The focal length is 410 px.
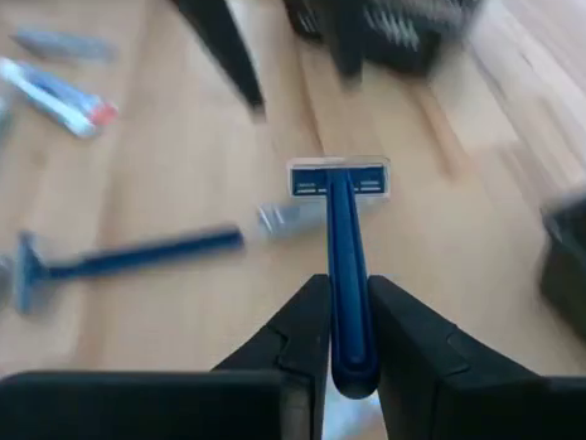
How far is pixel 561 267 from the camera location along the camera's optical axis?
0.170 metres

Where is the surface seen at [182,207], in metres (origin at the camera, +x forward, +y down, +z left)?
(0.249, -0.008, 0.066)

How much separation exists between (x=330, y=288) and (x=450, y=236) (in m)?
0.148

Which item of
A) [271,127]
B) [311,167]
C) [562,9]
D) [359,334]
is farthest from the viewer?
[562,9]

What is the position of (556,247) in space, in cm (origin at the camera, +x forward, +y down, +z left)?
(16.5, 1.2, -11.1)

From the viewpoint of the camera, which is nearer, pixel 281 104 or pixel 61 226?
pixel 61 226

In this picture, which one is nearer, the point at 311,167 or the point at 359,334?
the point at 359,334

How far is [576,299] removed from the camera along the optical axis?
171 mm

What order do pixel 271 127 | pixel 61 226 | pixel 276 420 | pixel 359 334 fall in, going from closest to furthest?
pixel 276 420 → pixel 359 334 → pixel 61 226 → pixel 271 127

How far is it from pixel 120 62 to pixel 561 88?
35.3 centimetres

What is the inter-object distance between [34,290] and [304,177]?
0.152m

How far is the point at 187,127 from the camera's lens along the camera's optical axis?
0.293m

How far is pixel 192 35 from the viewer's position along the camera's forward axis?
0.369 meters

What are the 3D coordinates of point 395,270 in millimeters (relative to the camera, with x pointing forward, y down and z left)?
(214, 27, -54)

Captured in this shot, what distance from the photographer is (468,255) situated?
0.711ft

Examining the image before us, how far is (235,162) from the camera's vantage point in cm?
26.9

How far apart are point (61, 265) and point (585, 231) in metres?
0.265

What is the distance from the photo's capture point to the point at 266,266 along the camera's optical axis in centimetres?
22.1

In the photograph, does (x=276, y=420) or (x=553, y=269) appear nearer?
(x=276, y=420)

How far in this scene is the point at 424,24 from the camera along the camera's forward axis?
0.899ft

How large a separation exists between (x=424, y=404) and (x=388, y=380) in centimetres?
1.9

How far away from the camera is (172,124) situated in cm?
29.6

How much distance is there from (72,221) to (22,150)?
0.083m
